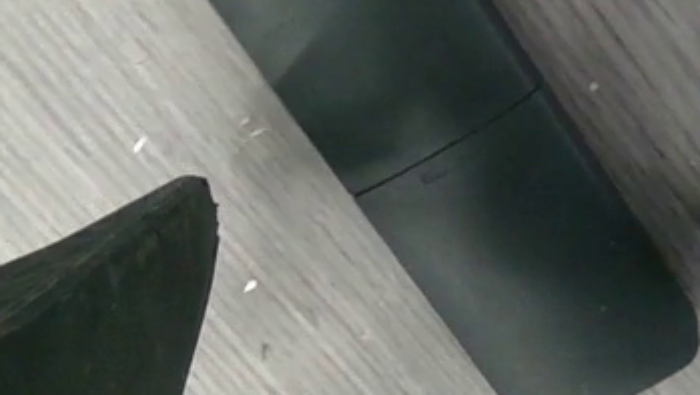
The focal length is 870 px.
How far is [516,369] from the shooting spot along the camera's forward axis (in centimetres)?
15.8

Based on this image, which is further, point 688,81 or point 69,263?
point 688,81

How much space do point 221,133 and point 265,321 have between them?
40mm

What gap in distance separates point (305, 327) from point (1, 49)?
7.9cm

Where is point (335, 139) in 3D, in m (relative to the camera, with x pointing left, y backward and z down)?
(0.002, -0.150, -0.010)

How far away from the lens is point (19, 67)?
171 millimetres

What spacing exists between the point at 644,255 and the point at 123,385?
0.086m

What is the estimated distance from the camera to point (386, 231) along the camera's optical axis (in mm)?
156

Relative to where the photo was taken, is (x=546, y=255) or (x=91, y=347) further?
(x=546, y=255)

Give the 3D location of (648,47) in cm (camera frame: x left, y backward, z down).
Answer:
(-5.0, -13.7, -2.5)

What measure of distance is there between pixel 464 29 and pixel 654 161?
1.62 inches

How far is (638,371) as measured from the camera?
153 millimetres

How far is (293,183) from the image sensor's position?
16.6cm

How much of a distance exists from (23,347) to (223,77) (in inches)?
3.07

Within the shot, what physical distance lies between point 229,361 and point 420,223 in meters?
0.060

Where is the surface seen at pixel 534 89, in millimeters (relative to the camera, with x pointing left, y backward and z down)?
(-30, -139, -18)

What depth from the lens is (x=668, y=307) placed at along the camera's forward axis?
150 mm

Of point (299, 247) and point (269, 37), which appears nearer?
point (269, 37)

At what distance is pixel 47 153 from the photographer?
17.8 cm

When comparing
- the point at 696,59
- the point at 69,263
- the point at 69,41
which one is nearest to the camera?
the point at 69,263

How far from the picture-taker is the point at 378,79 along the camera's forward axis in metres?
0.141

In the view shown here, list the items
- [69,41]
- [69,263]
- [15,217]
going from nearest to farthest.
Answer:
[69,263] → [69,41] → [15,217]

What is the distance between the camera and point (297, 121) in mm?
152
